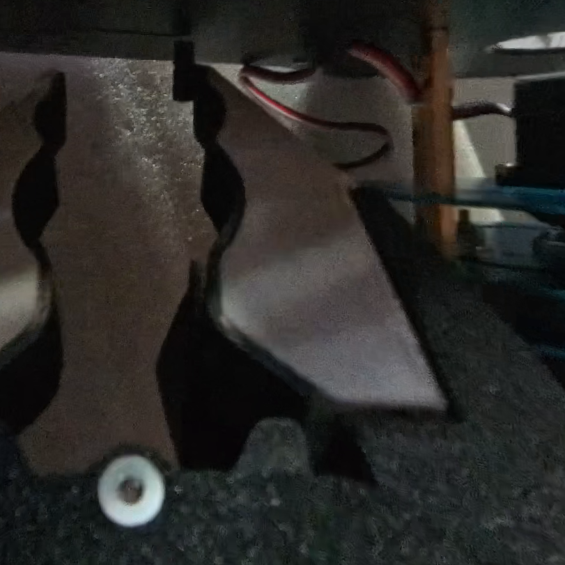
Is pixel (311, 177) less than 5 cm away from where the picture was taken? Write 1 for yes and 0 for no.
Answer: 0
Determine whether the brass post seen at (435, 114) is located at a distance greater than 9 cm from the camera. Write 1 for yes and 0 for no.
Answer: 1
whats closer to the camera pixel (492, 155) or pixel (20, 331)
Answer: Pixel (20, 331)
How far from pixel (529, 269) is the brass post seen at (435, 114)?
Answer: Approximately 3.9 cm
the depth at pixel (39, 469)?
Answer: Approximately 15.1 cm
